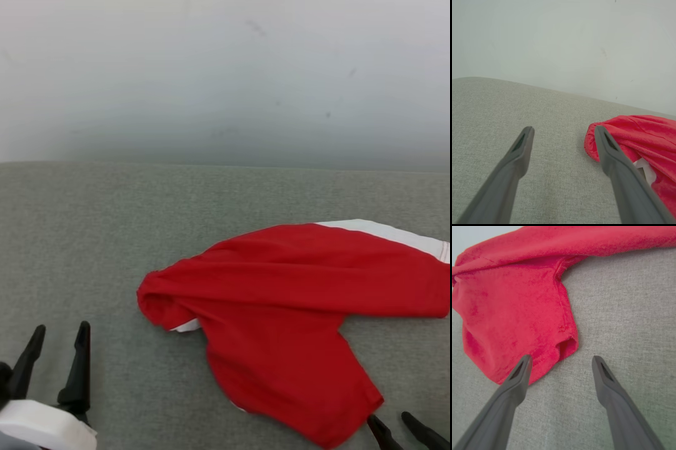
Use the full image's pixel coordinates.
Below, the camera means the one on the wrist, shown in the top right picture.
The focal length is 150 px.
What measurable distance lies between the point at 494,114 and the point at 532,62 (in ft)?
1.292

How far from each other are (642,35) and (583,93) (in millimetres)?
304

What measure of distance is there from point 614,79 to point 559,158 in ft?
1.727

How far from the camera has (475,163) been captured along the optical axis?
0.179m

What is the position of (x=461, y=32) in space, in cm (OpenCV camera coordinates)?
(-37.2, -29.0, 53.0)

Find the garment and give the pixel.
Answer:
(672, 155)

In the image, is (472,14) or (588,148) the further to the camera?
(472,14)

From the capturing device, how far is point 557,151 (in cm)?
21.6

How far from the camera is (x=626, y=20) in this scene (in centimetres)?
51.8

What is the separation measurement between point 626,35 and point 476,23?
0.532 m

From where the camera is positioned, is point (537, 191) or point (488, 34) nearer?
point (537, 191)

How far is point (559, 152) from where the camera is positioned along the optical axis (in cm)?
21.5

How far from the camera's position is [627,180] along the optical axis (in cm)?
6.5

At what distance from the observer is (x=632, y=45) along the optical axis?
56.5 cm

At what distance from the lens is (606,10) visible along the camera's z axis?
0.500 m

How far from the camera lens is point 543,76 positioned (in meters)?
0.631

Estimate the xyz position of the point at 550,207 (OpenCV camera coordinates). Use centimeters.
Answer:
(-1.4, 9.7, 15.6)

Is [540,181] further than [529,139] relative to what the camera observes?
Yes
